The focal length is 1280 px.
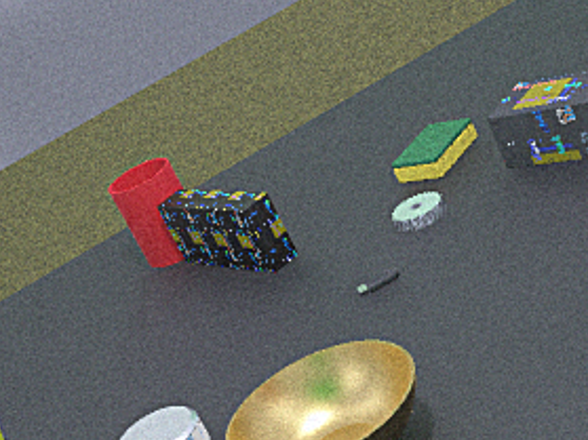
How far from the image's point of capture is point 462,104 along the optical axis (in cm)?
166.6

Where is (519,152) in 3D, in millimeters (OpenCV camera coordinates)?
(245, -73, 1408)

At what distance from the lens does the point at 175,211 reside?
1.540 meters

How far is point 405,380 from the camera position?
41.91 inches

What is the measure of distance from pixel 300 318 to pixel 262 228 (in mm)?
153

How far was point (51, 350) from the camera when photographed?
154.5 cm

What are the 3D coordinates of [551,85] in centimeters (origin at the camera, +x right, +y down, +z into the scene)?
(27.8, -14.5, 141.1)

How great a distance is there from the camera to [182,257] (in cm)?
161.7

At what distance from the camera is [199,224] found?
4.976 feet

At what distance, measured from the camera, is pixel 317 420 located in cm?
111.3

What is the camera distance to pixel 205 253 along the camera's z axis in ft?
5.083

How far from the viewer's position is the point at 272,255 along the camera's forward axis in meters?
1.451

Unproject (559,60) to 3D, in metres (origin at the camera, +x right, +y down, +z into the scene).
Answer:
(0.336, -0.202, 1.652)
